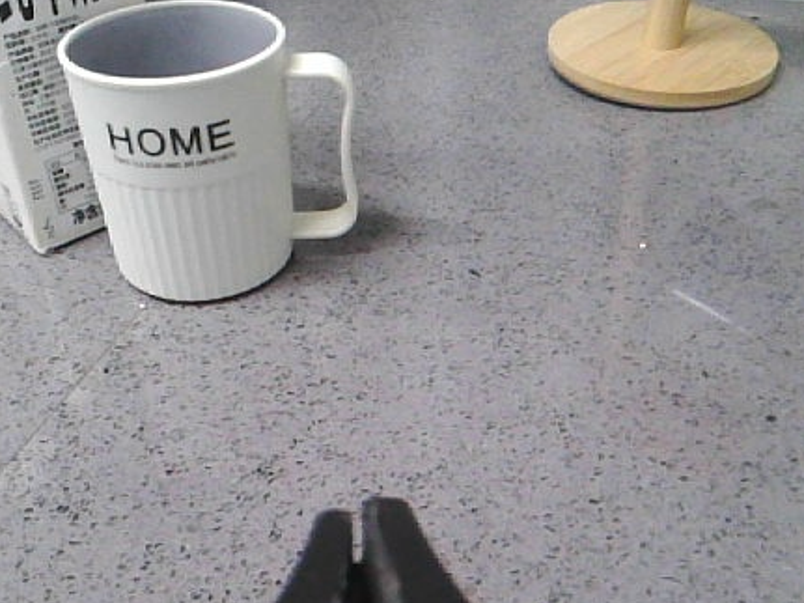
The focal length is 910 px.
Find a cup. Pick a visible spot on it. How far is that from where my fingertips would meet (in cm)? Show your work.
Where the fingertips would meet: pixel (365, 572), depth ~ 11.7 cm
Cup: pixel (176, 83), depth ~ 28.8 cm
Forward = object depth - fingertip depth = 28.8 - 11.7 = 17.1 cm
Right of the fingertips ~ -5.8 cm
Down from the fingertips ~ -10.7 cm
Straight-line distance = sqrt(forward**2 + right**2 + down**2) = sqrt(17.1**2 + (-5.8)**2 + (-10.7)**2) = 21.0 cm
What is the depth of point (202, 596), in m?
0.251
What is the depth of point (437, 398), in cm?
31.2
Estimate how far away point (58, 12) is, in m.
0.345
